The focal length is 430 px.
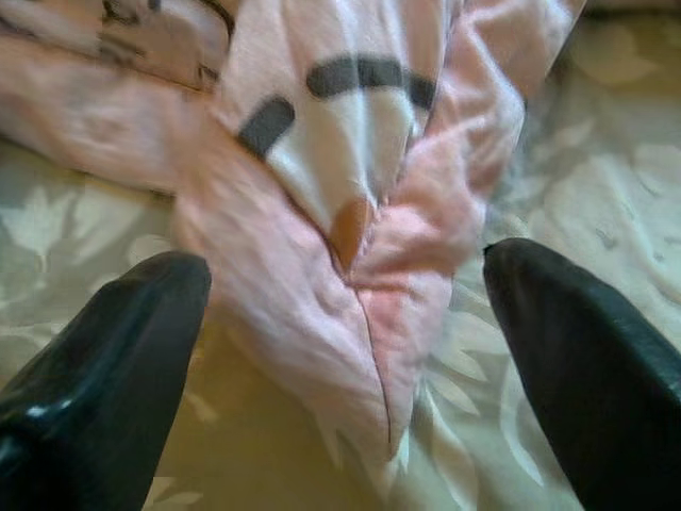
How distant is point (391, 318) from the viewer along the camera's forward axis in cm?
14.6

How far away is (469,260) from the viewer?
0.600 ft

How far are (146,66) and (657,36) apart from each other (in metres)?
0.252

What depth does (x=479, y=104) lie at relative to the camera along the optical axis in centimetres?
15.8

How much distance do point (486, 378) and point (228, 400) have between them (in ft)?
0.347

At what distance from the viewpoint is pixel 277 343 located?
137 mm

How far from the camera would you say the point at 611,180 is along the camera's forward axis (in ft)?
0.644

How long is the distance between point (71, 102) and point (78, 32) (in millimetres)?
28

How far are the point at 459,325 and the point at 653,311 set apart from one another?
8.4cm

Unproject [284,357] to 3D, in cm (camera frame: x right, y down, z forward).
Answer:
(-1.7, 3.4, 13.9)

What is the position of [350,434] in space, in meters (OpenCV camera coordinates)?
(0.005, 0.067, 0.155)

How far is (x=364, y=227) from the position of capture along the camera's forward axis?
0.143 meters

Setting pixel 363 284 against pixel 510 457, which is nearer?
pixel 363 284

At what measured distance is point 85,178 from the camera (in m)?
0.190

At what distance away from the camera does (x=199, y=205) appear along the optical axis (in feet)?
0.440

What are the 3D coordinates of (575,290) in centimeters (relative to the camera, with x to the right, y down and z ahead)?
(4.1, 0.7, 7.3)

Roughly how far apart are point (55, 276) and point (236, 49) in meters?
0.129

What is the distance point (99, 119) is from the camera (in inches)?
7.12

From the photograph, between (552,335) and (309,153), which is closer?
(552,335)

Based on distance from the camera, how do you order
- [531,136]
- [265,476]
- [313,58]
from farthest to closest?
[531,136] > [265,476] > [313,58]

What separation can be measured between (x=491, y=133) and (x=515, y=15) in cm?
4.5

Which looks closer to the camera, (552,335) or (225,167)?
(552,335)

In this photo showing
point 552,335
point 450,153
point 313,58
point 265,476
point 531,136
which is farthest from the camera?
point 531,136
